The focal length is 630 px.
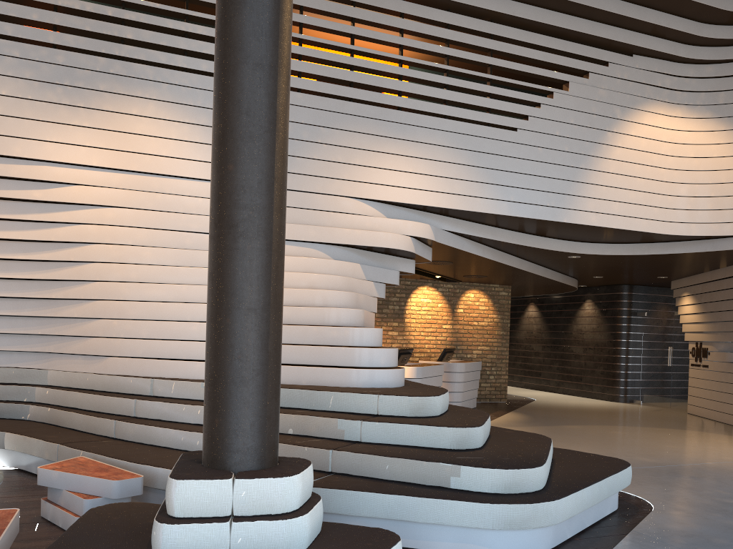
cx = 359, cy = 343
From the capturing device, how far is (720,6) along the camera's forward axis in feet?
25.8

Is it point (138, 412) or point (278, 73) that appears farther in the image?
point (138, 412)

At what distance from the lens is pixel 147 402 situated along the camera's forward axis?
5.59 m

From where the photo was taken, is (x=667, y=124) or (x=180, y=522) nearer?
(x=180, y=522)

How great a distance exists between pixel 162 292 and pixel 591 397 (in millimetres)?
11870

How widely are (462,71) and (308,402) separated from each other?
15.2 feet

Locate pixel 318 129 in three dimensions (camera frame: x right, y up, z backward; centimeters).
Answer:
(-43, 229, -679)

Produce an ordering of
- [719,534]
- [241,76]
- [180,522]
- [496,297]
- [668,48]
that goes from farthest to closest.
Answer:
[496,297]
[668,48]
[719,534]
[241,76]
[180,522]

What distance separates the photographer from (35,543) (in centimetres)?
395

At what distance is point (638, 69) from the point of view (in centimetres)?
840

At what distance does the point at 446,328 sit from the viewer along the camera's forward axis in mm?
13145

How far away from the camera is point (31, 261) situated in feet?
20.1

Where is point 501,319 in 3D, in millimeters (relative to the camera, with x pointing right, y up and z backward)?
(3075, 509, -13640)

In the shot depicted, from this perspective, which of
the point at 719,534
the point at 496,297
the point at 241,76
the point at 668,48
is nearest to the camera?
the point at 241,76

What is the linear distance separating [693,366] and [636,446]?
5.04m

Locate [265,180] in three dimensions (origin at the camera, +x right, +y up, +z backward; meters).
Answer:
(-0.44, 0.77, -3.00)

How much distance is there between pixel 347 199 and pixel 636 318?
9.91 metres

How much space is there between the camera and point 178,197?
6.27 meters

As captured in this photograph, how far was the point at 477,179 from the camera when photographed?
7534 millimetres

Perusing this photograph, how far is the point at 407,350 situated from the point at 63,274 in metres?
5.52

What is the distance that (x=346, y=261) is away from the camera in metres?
7.00

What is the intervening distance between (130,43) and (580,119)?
5422 mm

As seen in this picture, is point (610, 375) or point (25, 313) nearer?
point (25, 313)
